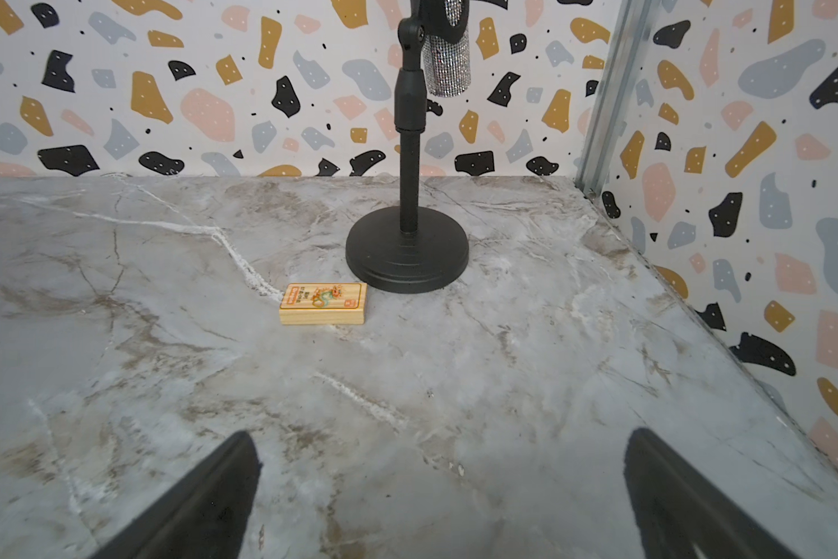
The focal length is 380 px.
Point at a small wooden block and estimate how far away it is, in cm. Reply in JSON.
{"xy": [322, 303], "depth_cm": 27.4}
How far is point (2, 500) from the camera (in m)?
0.177
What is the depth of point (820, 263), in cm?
28.1
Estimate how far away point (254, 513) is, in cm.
18.0
